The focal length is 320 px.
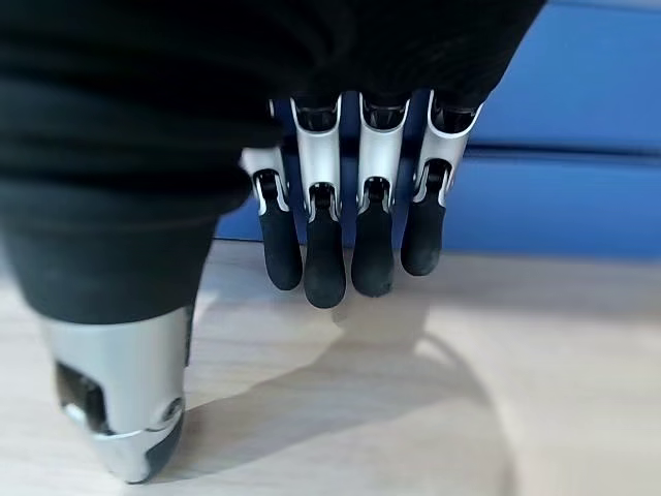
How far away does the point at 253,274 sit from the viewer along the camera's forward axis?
0.520 ft

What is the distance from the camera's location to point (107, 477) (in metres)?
0.102

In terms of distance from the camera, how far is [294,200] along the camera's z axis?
0.156m

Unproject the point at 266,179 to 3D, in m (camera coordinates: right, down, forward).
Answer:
(-0.020, -0.035, 0.136)

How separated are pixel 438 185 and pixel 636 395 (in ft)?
0.364

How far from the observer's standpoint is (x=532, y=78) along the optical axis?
4.60 inches

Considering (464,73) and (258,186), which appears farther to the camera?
(258,186)

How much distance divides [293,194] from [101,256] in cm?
10.7

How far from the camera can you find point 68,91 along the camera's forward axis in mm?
42

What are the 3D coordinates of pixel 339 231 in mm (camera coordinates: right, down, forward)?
(10, -13, 135)

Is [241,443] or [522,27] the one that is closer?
[522,27]

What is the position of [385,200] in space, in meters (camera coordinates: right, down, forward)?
(0.029, -0.025, 0.131)

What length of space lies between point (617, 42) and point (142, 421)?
184 mm

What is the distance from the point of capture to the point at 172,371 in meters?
0.084

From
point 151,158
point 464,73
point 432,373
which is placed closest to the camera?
point 151,158

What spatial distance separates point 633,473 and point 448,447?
0.202 feet

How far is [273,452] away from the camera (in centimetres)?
10.9

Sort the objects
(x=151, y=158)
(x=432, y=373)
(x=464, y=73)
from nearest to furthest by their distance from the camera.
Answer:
(x=151, y=158) < (x=464, y=73) < (x=432, y=373)

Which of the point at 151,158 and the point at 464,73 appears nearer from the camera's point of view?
the point at 151,158

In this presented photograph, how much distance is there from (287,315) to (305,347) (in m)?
0.017

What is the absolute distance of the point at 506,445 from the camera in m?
0.111

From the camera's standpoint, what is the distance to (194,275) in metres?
0.070

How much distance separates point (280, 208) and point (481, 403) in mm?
110
